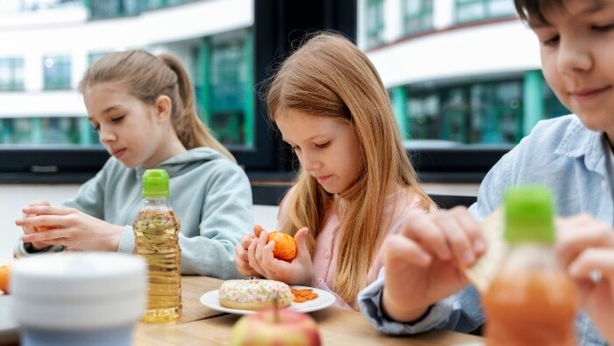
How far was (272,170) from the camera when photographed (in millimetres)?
2648

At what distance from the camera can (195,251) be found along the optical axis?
142 cm

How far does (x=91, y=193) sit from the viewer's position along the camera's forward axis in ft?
6.63

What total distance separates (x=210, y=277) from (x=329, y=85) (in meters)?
0.47

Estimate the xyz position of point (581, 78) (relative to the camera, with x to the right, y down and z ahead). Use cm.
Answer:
(32, -11, 79)

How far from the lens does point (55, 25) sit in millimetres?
2684

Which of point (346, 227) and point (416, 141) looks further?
point (416, 141)

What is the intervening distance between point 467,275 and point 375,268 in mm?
733

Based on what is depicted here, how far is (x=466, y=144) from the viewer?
2.51 m

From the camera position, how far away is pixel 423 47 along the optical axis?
2.52 meters

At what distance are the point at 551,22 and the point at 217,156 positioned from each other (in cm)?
122

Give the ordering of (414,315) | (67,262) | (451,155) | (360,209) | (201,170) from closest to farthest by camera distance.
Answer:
(67,262)
(414,315)
(360,209)
(201,170)
(451,155)

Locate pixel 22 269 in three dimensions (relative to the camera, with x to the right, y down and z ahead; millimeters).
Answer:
(-225, 76, 534)

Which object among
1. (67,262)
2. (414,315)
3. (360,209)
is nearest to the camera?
(67,262)

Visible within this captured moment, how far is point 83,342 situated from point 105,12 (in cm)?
236

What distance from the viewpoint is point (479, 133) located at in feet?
8.16

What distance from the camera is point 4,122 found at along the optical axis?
2.67 m

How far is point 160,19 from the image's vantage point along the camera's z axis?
2.68 metres

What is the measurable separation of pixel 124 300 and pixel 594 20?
58 centimetres

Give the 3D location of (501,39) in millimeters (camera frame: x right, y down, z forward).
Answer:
(692, -476, 2410)

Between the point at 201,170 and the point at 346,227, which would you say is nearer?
the point at 346,227

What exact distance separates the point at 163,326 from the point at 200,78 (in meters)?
1.91

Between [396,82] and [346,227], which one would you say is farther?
[396,82]
